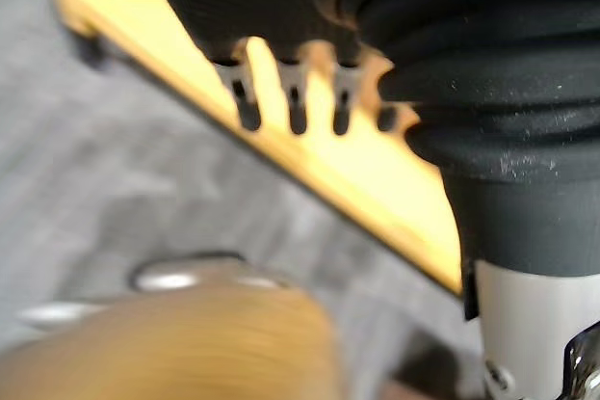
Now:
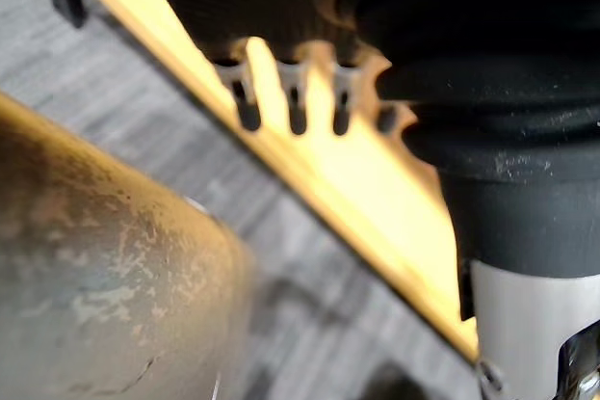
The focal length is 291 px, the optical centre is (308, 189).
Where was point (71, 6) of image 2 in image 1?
[92, 54]
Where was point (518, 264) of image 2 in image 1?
on the gripper
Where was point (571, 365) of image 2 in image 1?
on the gripper
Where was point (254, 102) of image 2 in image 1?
on the gripper
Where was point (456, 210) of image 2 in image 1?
on the gripper
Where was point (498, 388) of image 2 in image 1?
on the gripper
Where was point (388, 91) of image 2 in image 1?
on the gripper
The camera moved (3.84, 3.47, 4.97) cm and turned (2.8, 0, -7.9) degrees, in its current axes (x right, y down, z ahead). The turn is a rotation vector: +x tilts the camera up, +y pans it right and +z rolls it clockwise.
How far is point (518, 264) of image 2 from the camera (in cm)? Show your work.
In image 1: it moves with the camera, so can't triangulate
Depth ~ 6.2 cm
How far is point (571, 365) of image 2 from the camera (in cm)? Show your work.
In image 1: it moves with the camera, so can't triangulate
Depth ~ 6.8 cm
